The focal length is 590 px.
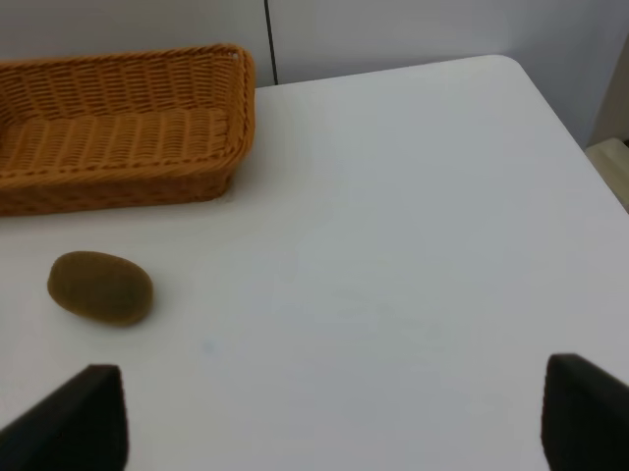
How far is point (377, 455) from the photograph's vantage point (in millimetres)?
373

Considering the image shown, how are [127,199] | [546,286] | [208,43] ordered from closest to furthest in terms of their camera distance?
[546,286] < [127,199] < [208,43]

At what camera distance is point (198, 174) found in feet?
1.601

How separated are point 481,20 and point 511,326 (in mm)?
392

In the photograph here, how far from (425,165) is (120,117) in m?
0.331

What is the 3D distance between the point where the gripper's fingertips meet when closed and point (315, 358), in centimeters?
31.0

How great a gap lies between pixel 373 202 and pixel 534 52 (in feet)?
1.059

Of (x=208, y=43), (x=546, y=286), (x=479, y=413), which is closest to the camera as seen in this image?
(x=479, y=413)

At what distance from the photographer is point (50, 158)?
0.601m

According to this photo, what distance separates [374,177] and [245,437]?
0.274 m

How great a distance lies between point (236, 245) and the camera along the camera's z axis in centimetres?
50.8

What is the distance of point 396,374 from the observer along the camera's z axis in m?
0.411

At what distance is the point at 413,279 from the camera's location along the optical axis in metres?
0.469

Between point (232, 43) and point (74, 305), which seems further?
point (232, 43)

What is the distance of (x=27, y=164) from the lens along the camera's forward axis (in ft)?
1.957

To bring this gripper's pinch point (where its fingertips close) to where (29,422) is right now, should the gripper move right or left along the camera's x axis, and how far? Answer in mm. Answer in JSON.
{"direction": "left", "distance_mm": 49}

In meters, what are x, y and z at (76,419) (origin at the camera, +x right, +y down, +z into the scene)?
(-0.039, 0.030, 0.099)

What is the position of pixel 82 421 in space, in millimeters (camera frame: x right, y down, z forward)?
(-39, 31, 101)

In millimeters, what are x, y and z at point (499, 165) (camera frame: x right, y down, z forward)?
(175, -70, 557)

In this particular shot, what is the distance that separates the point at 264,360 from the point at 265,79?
0.391m

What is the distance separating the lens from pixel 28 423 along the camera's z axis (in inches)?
3.67

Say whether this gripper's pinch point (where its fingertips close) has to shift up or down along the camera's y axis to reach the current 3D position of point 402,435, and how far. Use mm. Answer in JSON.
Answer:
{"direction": "down", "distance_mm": 95}

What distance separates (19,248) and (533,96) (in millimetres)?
525

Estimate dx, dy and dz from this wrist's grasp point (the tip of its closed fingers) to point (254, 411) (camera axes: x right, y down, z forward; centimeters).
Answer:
(-4.4, 8.5, 28.0)

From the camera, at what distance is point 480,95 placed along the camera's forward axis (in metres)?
0.638

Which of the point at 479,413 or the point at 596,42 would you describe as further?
the point at 596,42

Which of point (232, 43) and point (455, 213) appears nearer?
point (455, 213)
